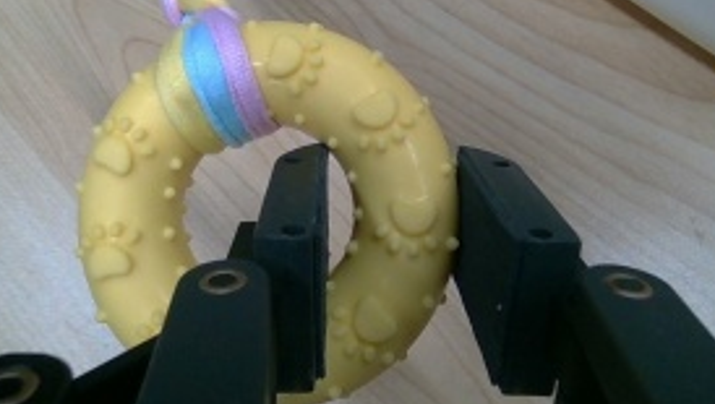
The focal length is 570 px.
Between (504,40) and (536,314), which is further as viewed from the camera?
(504,40)

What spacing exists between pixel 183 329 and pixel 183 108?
43mm

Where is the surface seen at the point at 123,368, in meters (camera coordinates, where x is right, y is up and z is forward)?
(-0.027, -0.019, 0.066)

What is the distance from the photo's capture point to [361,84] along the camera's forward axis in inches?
3.61

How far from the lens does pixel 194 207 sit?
0.173 metres

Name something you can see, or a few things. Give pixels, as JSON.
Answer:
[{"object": "yellow ring toy", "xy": [186, 225]}]

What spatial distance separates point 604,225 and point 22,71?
0.636ft

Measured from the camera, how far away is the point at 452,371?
157mm

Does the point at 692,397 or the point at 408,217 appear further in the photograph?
the point at 408,217

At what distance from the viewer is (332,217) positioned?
172 millimetres

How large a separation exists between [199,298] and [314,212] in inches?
0.81

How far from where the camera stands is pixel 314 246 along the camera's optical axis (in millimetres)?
77

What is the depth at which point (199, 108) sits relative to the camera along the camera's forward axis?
0.303ft

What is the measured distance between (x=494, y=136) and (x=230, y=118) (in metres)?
0.102

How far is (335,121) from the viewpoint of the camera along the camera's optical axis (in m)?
0.093

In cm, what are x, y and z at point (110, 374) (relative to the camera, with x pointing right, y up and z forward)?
(-2.8, -2.0, 6.5)

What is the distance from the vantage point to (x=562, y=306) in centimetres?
7.6

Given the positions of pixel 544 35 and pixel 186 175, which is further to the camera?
pixel 544 35
